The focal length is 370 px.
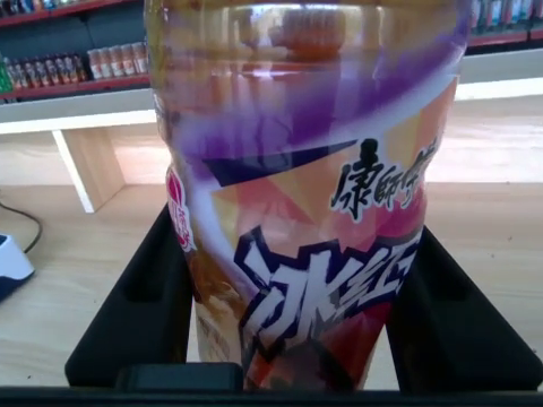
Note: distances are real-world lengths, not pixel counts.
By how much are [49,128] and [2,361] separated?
1.144ft

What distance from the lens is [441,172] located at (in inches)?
20.79

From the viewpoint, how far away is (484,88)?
0.396 m

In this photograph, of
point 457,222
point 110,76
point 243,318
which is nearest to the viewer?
point 243,318

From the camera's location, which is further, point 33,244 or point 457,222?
point 33,244

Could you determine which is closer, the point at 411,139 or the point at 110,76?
the point at 411,139

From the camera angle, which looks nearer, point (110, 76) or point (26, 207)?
point (26, 207)

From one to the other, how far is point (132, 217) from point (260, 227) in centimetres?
56.5

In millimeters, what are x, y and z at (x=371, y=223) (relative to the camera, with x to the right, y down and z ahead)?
(19, 4, 71)

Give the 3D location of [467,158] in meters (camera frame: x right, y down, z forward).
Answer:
(0.264, -0.060, 0.512)

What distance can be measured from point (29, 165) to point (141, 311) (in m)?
0.838

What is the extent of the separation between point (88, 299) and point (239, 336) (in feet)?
1.395

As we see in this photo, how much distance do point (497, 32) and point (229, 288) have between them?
1870 mm

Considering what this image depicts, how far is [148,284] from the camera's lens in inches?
3.36

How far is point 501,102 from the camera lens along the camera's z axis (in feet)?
1.536

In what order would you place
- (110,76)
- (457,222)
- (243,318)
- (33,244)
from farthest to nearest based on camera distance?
(110,76), (33,244), (457,222), (243,318)

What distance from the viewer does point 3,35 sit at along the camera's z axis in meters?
2.255

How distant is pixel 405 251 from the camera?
0.263ft

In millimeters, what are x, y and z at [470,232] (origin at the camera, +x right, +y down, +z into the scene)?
(235, 34, 450)

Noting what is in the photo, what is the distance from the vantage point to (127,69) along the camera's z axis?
202.6cm

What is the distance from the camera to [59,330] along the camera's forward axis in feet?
1.337

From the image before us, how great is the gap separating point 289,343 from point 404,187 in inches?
1.67

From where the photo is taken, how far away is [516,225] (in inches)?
17.83
